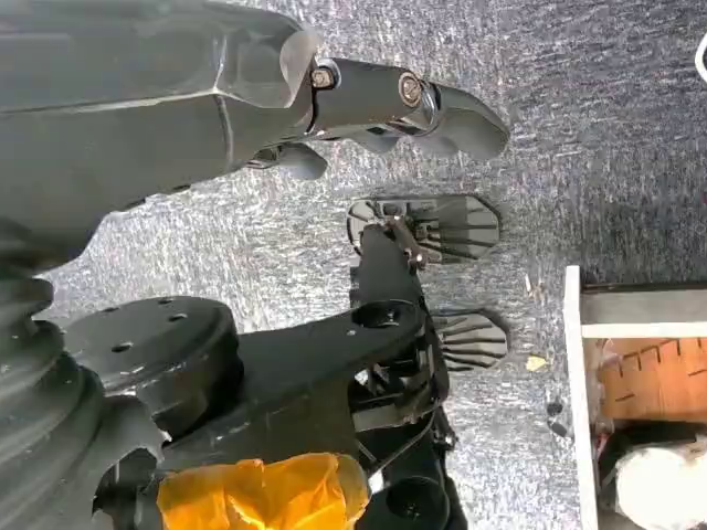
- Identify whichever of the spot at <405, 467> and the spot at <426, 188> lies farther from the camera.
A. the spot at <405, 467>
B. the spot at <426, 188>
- B
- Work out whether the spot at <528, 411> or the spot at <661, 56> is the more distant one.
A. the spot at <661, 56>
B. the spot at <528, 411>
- B
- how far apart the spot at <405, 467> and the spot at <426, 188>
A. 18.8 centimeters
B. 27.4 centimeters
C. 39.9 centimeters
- C
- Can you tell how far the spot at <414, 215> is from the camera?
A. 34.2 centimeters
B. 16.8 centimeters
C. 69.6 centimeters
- C
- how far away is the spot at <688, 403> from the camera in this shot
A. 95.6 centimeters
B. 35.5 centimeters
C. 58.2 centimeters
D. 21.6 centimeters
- C
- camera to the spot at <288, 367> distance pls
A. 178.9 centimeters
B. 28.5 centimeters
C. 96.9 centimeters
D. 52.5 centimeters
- B
